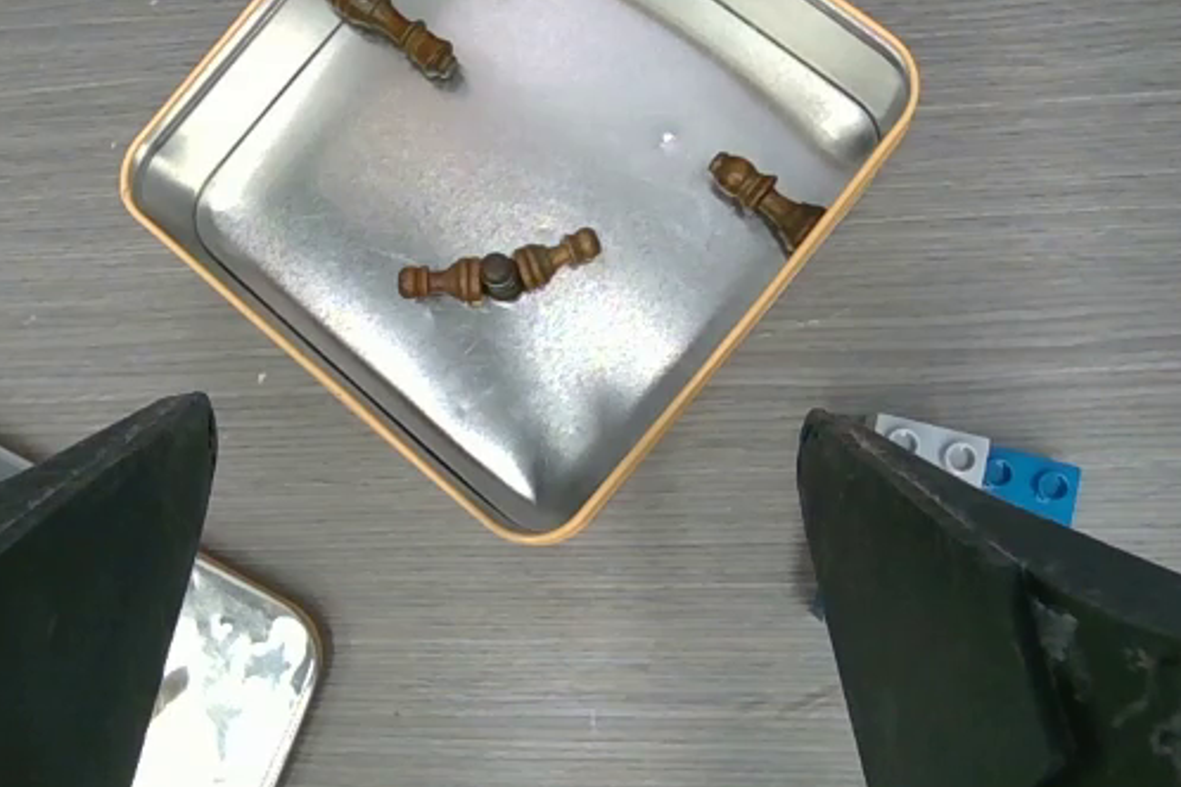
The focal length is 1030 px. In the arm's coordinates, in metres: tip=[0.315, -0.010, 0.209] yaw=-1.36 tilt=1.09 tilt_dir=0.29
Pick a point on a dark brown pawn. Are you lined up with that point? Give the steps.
Dark brown pawn: pixel (752, 190)
Going straight down, the gripper lands at: (594, 485)
Offset right in the image ~ 0.053 m
Offset up in the image ~ 0.092 m
Image right, in the arm's axes = (cos(yaw), sin(yaw)) = (cos(-1.36), sin(-1.36)) = (0.209, -0.978)
Image up, in the arm's axes = (-sin(yaw), cos(yaw)) = (0.978, 0.209)
Move = offset right * image right + offset up * image up = 0.053 * (0.209, -0.978) + 0.092 * (0.978, 0.209) = (0.101, -0.033) m
Goal = tip + move = (0.315, -0.010) + (0.101, -0.033) = (0.416, -0.043) m
Length of the move = sqrt(0.101**2 + (-0.033)**2) = 0.106 m
Lined up (within 0.02 m)? 0.106 >= 0.02, so no
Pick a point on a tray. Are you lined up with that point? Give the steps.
Tray: pixel (662, 50)
Going straight down, the gripper lands at: (594, 485)
Offset right in the image ~ 0.026 m
Offset up in the image ~ 0.150 m
Image right, in the arm's axes = (cos(yaw), sin(yaw)) = (cos(-1.36), sin(-1.36)) = (0.209, -0.978)
Image up, in the arm's axes = (-sin(yaw), cos(yaw)) = (0.978, 0.209)
Move = offset right * image right + offset up * image up = 0.026 * (0.209, -0.978) + 0.150 * (0.978, 0.209) = (0.152, 0.006) m
Goal = tip + move = (0.315, -0.010) + (0.152, 0.006) = (0.467, -0.004) m
Length of the move = sqrt(0.152**2 + 0.006**2) = 0.152 m
Lined up (within 0.02 m)? 0.152 >= 0.02, so no
